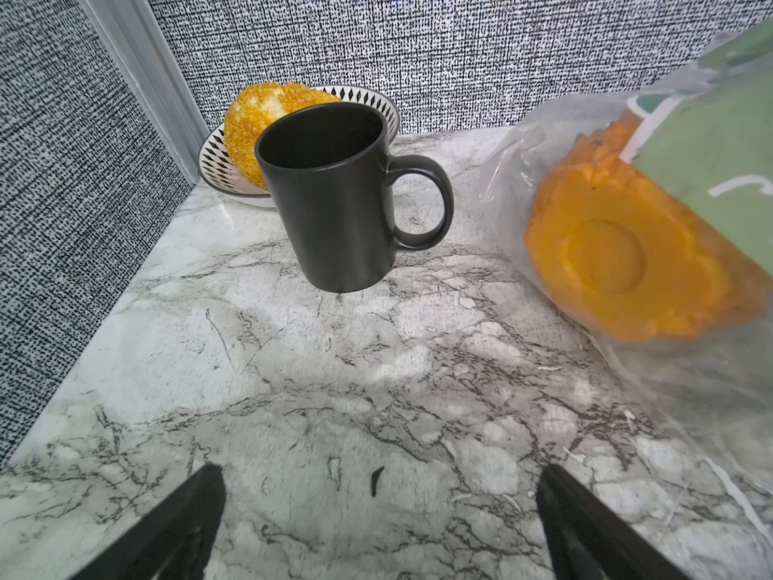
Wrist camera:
* **the black mug near (330, 167) depth estimate:** 177 mm
* **the black mug near (330, 167) real width:** 97 mm
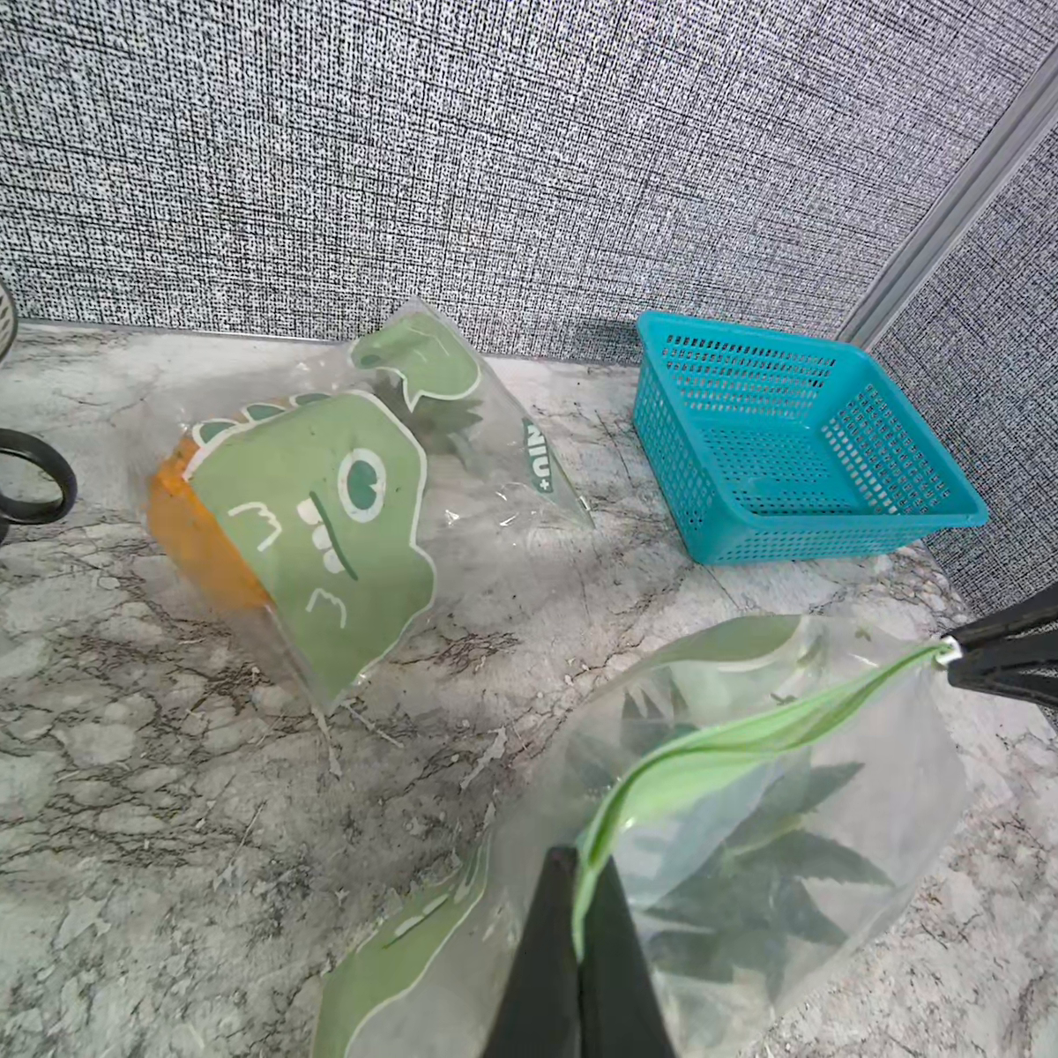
* **the teal basket near (798, 460) depth estimate:** 721 mm
* **the bag near (357, 472) real width:** 263 mm
